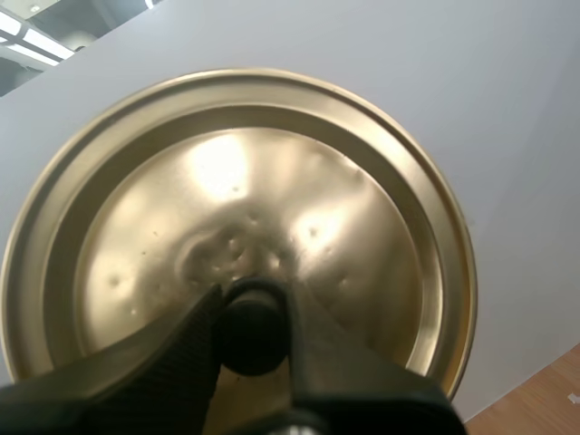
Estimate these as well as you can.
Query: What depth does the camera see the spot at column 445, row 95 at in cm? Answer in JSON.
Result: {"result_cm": 45.7}
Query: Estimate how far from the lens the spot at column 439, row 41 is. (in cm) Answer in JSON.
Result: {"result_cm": 44.0}
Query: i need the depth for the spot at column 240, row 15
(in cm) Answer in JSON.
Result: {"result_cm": 38.9}
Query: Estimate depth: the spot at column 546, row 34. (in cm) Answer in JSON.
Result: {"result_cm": 47.0}
